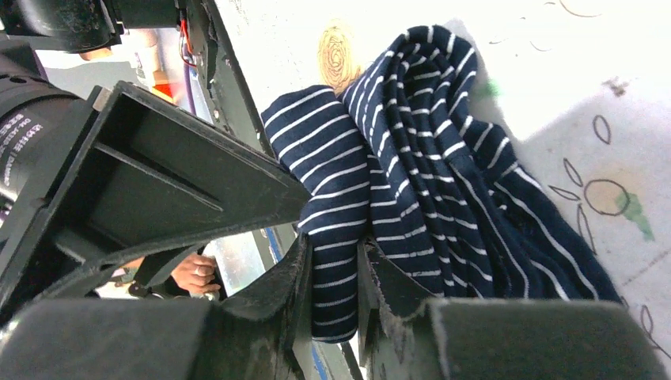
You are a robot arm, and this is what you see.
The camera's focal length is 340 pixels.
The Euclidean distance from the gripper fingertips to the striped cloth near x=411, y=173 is 2.3 inches.
